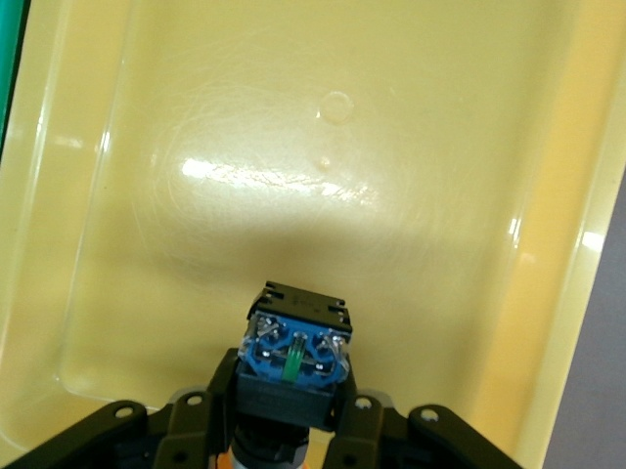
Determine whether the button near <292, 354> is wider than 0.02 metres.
yes

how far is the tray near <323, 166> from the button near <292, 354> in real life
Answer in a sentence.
The tray near <323, 166> lies at a distance from the button near <292, 354> of about 98 millimetres.

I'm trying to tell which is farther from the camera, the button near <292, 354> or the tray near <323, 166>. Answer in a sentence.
Of the button near <292, 354> and the tray near <323, 166>, the one with the larger depth is the tray.

